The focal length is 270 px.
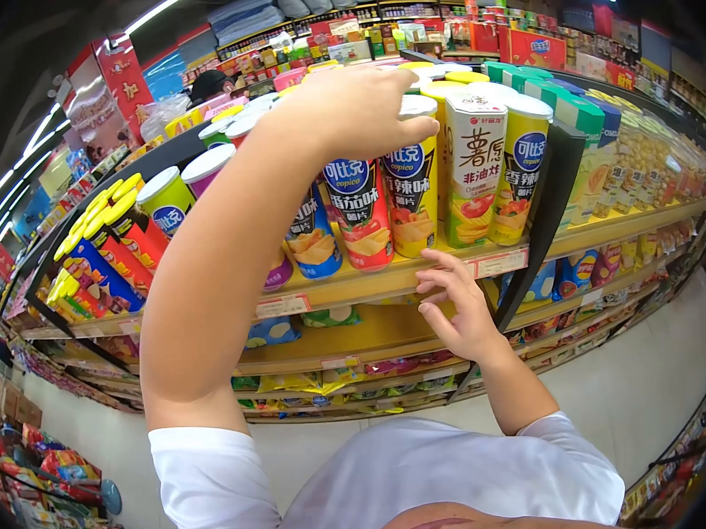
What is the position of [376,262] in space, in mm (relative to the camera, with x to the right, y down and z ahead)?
(32, -3, 369)

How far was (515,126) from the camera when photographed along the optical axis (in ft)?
0.772

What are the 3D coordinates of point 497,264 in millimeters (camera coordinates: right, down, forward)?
(222, 0, 376)

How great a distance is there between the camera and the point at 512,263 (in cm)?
37.4

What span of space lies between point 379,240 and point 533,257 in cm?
25.6

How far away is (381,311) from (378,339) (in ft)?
0.225

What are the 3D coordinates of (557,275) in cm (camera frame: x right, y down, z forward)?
(51.3, 2.5, 54.1)

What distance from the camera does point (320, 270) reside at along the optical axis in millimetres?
384

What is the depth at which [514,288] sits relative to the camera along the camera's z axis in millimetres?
440

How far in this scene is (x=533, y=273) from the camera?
39.4cm

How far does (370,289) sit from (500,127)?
280mm

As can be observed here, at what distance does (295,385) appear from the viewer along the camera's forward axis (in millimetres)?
775

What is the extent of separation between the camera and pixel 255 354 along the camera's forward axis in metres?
0.631

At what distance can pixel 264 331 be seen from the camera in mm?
606

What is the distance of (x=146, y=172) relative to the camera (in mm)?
458

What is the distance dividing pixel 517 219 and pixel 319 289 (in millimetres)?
302
